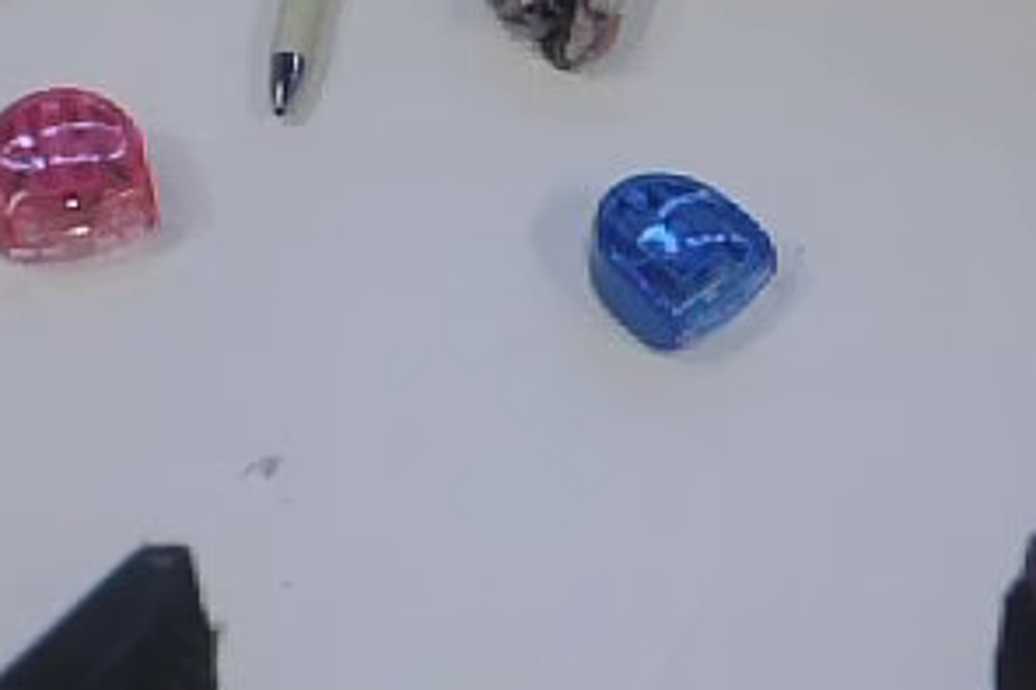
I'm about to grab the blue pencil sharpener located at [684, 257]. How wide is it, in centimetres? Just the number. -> 4.1
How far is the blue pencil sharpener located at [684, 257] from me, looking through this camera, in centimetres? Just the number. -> 39.0
